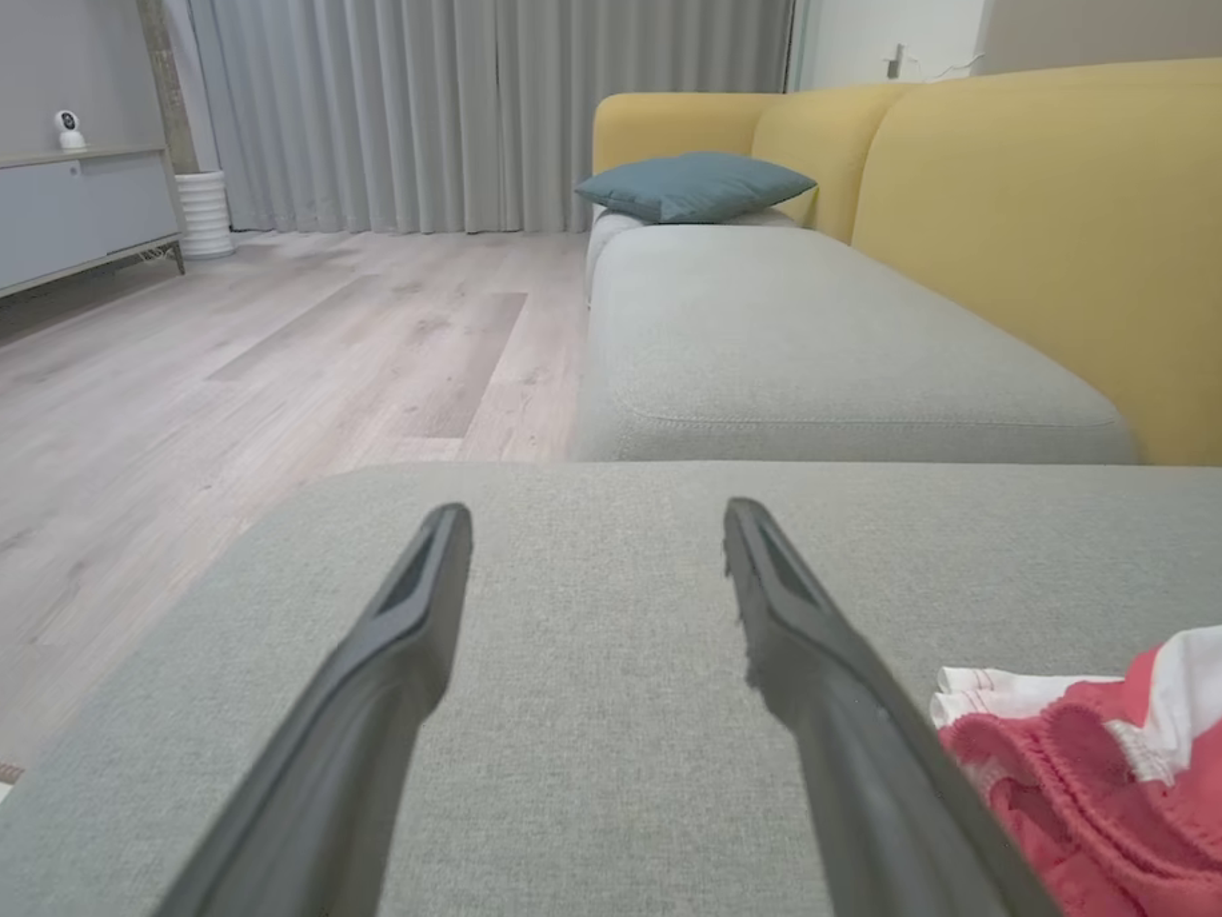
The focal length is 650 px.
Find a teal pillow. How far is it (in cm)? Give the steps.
Pixel: (697, 187)
Edges: (575, 192), (814, 183)
Apparent size = √((814 − 575)² + (192 − 183)²) = 239 px
Physical size ≈ 64.9 cm
Depth = focal length × physical size ÷ apparent size = 650 × 64.9 ÷ 239 = 176.5 cm
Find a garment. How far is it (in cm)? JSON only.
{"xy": [1207, 785], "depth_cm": 18.9}
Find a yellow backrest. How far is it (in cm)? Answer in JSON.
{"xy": [1177, 214], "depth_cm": 64.6}
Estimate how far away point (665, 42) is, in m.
3.240
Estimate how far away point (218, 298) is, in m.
2.330
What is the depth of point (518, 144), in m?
3.468
